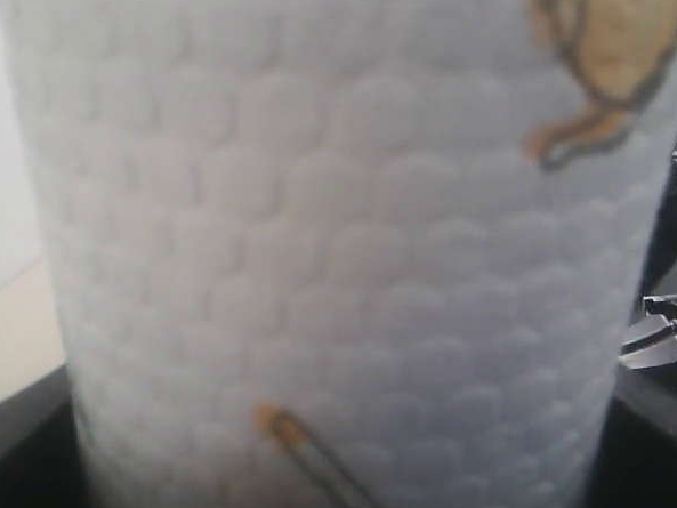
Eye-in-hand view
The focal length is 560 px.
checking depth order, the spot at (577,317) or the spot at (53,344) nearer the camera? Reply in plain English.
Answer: The spot at (577,317), it seems.
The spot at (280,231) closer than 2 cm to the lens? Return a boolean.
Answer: false
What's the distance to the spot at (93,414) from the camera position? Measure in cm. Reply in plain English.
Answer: 7 cm, roughly.
